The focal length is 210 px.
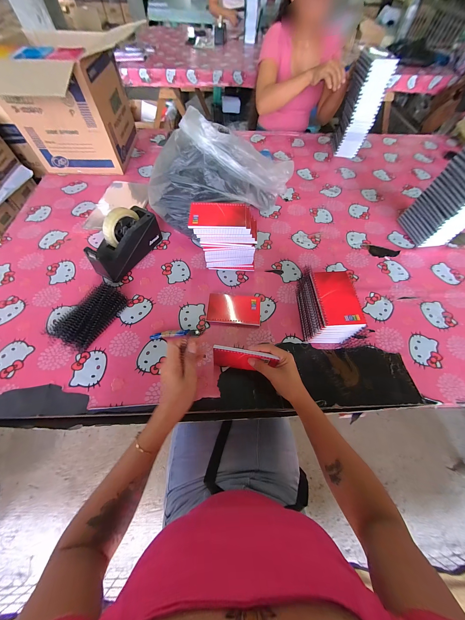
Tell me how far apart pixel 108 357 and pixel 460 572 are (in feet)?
5.96

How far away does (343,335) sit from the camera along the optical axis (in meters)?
0.47

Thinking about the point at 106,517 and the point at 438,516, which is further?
the point at 438,516

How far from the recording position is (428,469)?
1250 millimetres

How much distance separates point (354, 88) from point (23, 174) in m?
2.47

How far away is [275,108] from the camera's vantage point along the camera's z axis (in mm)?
963

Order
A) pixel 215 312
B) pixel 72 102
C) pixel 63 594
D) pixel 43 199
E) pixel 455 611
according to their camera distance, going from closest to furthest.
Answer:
pixel 455 611 < pixel 63 594 < pixel 215 312 < pixel 72 102 < pixel 43 199

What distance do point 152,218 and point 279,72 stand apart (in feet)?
3.32

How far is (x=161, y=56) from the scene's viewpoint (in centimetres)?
169.6

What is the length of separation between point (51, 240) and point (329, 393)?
904mm

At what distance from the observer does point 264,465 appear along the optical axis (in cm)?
55.6

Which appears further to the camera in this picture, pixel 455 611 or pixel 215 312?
pixel 215 312

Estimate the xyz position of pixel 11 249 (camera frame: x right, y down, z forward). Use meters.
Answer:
(-0.672, -0.184, 0.645)

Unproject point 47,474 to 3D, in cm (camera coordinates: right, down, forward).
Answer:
(-98.7, 88.1, 113.1)

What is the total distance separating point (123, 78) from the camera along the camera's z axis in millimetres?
1587

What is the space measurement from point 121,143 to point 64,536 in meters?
1.11

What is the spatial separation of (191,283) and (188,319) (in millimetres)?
110

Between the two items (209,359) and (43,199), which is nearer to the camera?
(209,359)

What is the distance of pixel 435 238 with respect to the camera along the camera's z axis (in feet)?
2.18

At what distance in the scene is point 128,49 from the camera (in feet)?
5.53

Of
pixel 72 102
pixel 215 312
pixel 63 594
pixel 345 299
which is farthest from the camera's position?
pixel 72 102

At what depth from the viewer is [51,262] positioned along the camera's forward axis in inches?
24.48

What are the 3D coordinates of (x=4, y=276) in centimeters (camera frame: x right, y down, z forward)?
(-64.2, -9.4, 59.7)
